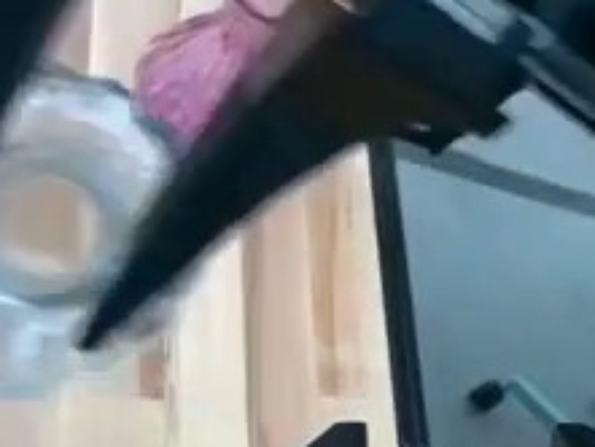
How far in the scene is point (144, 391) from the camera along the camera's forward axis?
1.390 ft

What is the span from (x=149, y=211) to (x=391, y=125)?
1.57 inches

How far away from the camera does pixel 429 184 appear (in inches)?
75.84

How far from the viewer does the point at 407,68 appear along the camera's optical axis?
0.122 meters

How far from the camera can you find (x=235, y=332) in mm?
465

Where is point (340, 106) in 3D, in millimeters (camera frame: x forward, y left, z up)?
(128, -7, 17)

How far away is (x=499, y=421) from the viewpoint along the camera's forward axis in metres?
1.707

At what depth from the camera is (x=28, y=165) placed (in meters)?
0.143

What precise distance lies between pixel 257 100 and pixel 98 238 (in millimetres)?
36

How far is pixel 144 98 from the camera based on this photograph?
0.480 meters

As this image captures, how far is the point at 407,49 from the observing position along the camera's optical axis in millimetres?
122

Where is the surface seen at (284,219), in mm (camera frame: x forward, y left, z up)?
(519, 6, 2)

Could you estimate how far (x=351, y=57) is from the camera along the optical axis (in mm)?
122

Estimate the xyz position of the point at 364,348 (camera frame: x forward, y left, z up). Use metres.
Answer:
(0.505, -0.040, -0.073)

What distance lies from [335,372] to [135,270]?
1.168 ft

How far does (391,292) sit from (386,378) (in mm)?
59

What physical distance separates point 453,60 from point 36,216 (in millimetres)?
69
